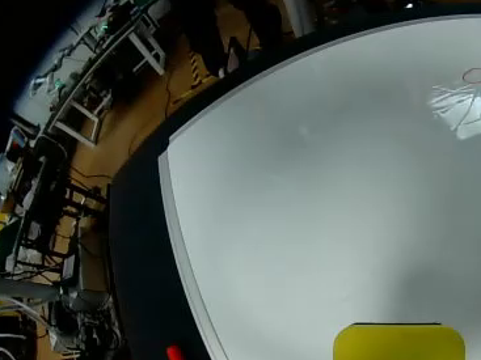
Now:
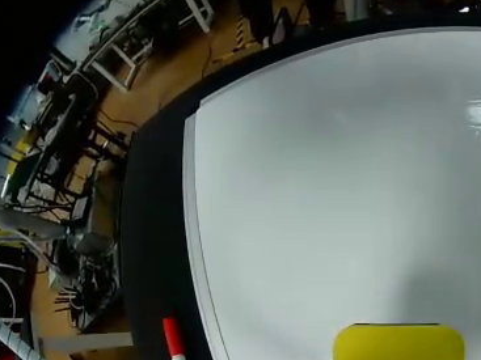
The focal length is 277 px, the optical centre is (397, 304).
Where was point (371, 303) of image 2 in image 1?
[365, 306]
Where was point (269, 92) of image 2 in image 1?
[234, 117]
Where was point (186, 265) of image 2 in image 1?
[182, 295]
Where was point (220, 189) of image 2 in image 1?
[203, 217]
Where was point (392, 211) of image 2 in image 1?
[369, 209]
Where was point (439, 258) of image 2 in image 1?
[421, 246]
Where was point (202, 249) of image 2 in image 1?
[195, 277]
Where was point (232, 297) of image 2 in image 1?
[230, 318]
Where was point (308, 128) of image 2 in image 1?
[277, 146]
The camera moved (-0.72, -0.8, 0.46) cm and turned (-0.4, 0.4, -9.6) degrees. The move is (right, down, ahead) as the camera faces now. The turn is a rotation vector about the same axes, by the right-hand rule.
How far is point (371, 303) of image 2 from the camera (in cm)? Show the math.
In image 1: (365, 306)
Lens distortion: small
Without the rotation = (365, 306) rotated by (0.4, -0.4, 9.6) degrees = (363, 299)
Disparity in x = 363 - 371 = -8 px, too small to triangulate
Depth ≈ 20.6 cm
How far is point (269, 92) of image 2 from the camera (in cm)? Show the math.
In image 1: (234, 117)
Lens distortion: too large to triangulate
Depth ≈ 21.1 cm
